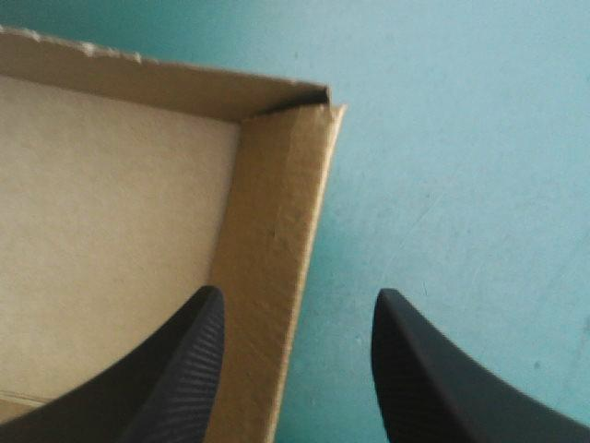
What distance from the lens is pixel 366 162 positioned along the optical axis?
25.7cm

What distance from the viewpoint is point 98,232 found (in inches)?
9.57

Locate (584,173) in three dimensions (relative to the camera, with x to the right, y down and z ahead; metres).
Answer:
(0.165, -0.015, 0.262)

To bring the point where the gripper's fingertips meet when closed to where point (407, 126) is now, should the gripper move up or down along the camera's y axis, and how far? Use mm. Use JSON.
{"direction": "up", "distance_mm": 73}

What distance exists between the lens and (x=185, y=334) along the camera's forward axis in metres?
0.091

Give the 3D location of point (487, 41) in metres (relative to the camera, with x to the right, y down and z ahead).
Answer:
(0.110, -0.090, 0.261)

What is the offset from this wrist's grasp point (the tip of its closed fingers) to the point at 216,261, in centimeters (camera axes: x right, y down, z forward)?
(-4.3, 0.0, 11.8)

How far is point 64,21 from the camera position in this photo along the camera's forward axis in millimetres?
252

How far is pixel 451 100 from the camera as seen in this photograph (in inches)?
10.21

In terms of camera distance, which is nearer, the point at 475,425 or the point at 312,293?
the point at 475,425

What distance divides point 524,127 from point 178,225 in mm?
201

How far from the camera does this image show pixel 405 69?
0.848ft

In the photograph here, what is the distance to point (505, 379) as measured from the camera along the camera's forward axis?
0.850 ft

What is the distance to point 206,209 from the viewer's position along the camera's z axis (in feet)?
0.806

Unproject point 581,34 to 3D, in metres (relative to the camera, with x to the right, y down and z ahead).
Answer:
(0.164, -0.095, 0.263)

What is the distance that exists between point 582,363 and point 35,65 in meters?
0.322

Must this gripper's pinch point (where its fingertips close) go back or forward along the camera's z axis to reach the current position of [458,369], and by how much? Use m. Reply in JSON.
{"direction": "back", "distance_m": 0.040}

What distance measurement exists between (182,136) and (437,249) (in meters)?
0.155

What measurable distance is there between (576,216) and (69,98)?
0.286 meters

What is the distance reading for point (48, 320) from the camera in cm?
24.2

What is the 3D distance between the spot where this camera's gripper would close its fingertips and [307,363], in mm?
145

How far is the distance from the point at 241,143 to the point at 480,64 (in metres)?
0.143

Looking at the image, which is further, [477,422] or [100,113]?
[100,113]

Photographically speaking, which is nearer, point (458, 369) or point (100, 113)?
point (458, 369)

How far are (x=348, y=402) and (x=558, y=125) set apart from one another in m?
0.196
